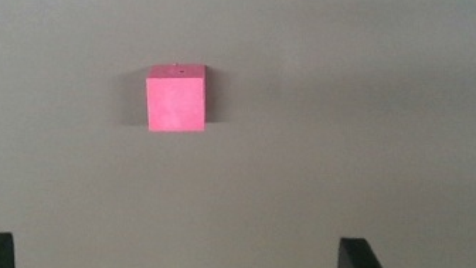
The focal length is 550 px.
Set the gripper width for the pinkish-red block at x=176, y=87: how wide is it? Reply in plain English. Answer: Best guess: 2.4 inches.
